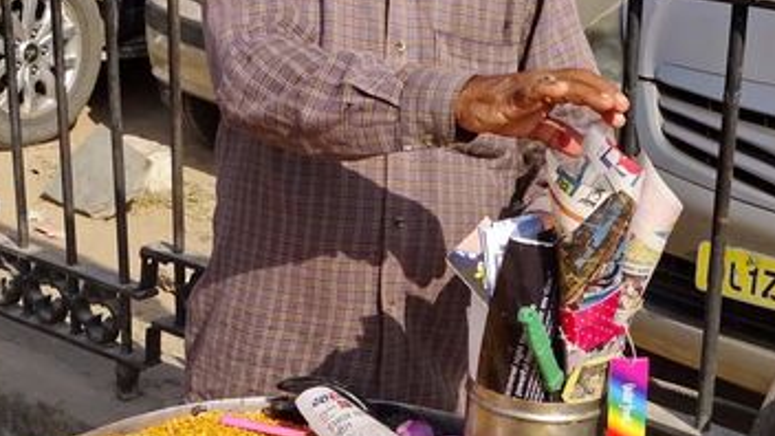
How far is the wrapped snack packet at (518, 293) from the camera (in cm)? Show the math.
Opposite edges: (543, 229), (512, 397)
Actual span ~ 21.5 cm
Span in pixels = sqrt((543 - 512)**2 + (397 - 229)**2) = 171 px
Focal length ~ 1460 px
Depth = focal length * actual span / span in pixels = 1460 * 21.5 / 171 = 183.6 cm
